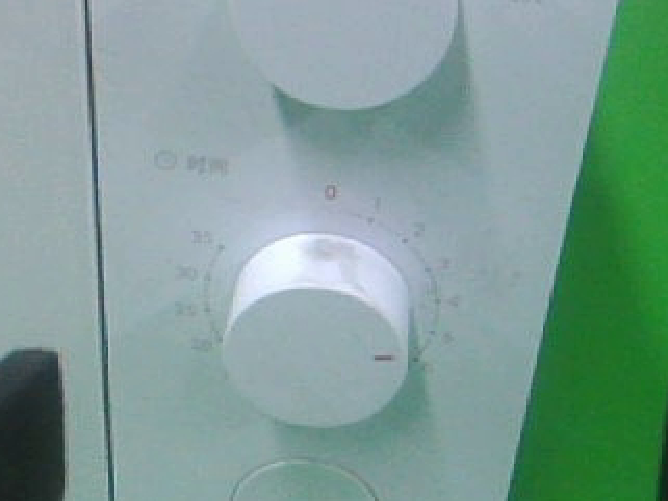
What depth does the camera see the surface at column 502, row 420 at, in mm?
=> About 235 mm.
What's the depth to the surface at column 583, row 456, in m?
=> About 0.325 m.
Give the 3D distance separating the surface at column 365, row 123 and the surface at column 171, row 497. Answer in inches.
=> About 4.4 in.
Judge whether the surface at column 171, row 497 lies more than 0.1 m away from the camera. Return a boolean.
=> True
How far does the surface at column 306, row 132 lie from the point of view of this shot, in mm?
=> About 193 mm.
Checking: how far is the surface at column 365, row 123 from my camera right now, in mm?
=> About 192 mm.
